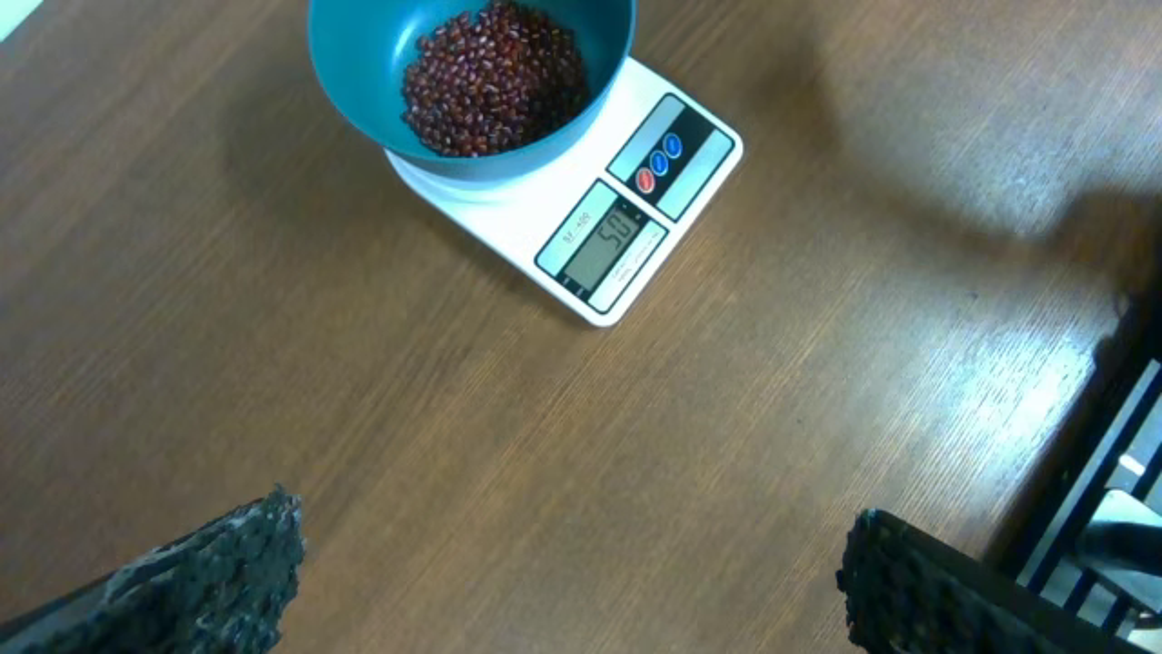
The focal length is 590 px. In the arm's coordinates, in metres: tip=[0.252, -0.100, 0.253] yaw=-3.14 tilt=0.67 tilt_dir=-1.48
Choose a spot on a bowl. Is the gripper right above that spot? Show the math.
Bowl: pixel (365, 33)
Where the gripper would land: (609, 474)
Offset right in the image ≈ -0.139 m
Offset up in the image ≈ 0.244 m
Image right, in the arm's axes = (cos(yaw), sin(yaw)) = (cos(-3.14), sin(-3.14)) = (-1.000, -0.002)
Image up, in the arm's axes = (-sin(yaw), cos(yaw)) = (0.002, -1.000)
Move = offset right * image right + offset up * image up = -0.139 * (-1.000, -0.002) + 0.244 * (0.002, -1.000) = (0.139, -0.244) m
New position = tip + move = (0.252, -0.100) + (0.139, -0.244) = (0.391, -0.344) m
Length of the move = sqrt(0.139^2 + (-0.244)^2) = 0.281 m
Lined up (within 0.02 m)? 0.281 >= 0.02, so no
